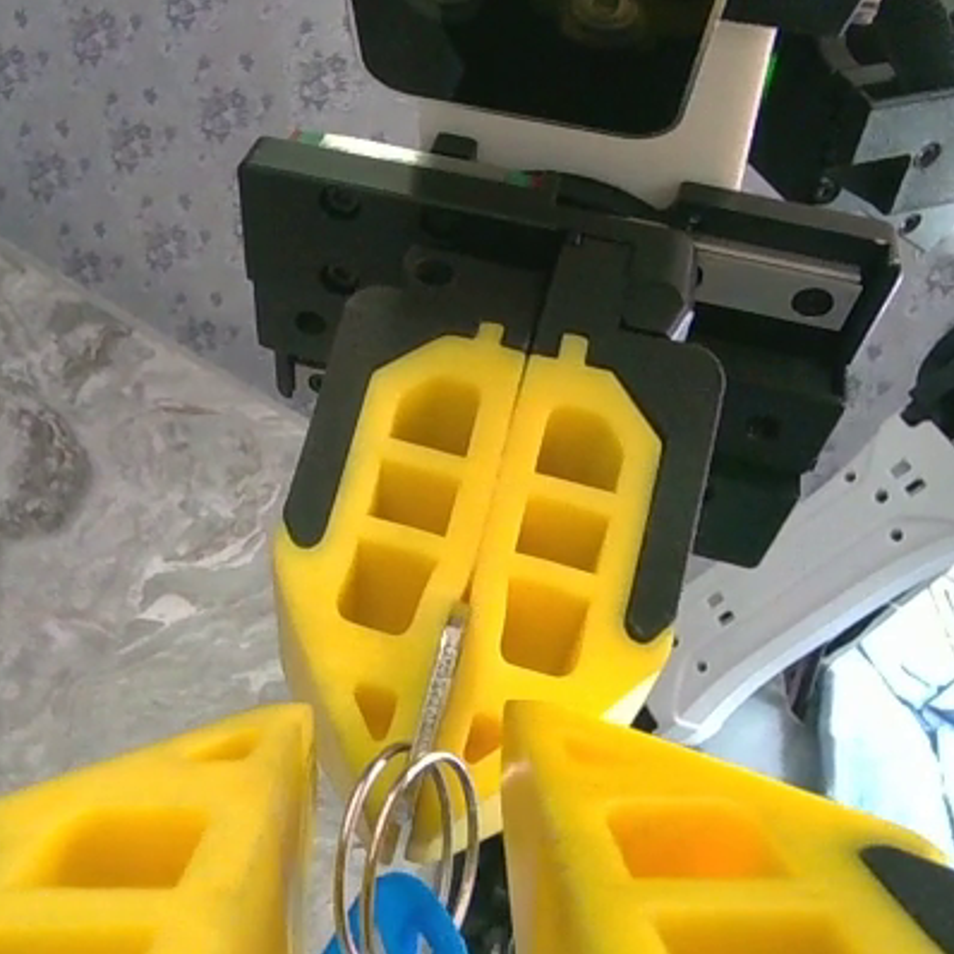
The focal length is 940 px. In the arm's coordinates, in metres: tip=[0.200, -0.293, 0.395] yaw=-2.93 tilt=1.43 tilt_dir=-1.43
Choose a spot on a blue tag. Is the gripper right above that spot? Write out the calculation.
Blue tag: pixel (418, 936)
Spot straight below the gripper: (368, 801)
Error right in the picture ≈ 0.012 m
Error up in the picture ≈ -0.005 m
Picture right, in the arm's axes = (cos(yaw), sin(yaw)) = (cos(-2.93), sin(-2.93)) = (-0.978, -0.210)
Picture up, in the arm's axes = (-sin(yaw), cos(yaw)) = (0.210, -0.978)
Move = error right × picture right + error up × picture up = 0.012 × (-0.978, -0.210) + (-0.005) × (0.210, -0.978) = (-0.013, 0.002) m
Goal = tip + move = (0.200, -0.293) + (-0.013, 0.002) = (0.187, -0.291) m
Distance to move = √((-0.013)² + 0.002²) = 0.013 m
Lined up (within 0.02 m)? 0.013 < 0.02, so yes
